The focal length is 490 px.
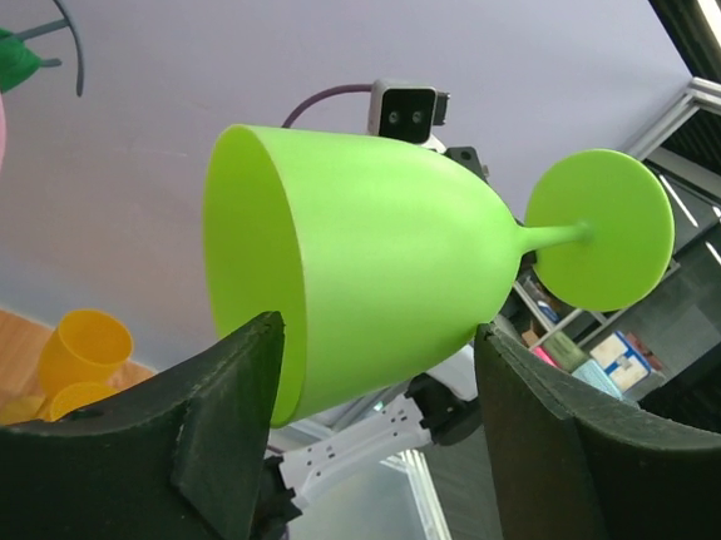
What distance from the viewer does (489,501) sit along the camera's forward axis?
2.919 metres

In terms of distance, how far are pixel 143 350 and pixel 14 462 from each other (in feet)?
2.940

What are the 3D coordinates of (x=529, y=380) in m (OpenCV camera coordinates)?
(0.033, 0.022, 0.095)

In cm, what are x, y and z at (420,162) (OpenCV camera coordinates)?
(1.9, -3.4, 15.3)

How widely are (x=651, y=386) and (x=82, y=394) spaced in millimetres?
4081

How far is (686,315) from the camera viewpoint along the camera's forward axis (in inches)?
155.76

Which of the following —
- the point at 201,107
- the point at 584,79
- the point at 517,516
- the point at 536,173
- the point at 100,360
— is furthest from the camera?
the point at 536,173

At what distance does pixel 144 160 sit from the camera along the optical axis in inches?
27.15

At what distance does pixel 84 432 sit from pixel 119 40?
2.224 feet

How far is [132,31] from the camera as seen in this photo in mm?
600

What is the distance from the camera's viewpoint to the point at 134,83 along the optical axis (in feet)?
2.074

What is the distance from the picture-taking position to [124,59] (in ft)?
2.020

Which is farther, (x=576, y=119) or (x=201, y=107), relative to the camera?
(x=576, y=119)

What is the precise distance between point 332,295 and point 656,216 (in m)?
0.144

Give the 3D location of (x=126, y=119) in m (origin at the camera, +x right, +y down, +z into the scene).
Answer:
(-0.311, -0.200, 0.655)

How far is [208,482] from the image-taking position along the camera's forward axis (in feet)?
0.294

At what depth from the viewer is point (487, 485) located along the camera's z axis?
3.043m

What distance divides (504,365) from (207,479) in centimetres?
6.7

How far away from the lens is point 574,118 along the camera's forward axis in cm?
77.6

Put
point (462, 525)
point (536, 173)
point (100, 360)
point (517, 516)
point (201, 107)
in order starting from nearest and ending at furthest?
point (517, 516) → point (100, 360) → point (201, 107) → point (536, 173) → point (462, 525)

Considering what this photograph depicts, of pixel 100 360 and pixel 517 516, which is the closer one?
pixel 517 516

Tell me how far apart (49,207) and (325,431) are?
0.649 metres

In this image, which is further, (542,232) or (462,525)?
(462,525)
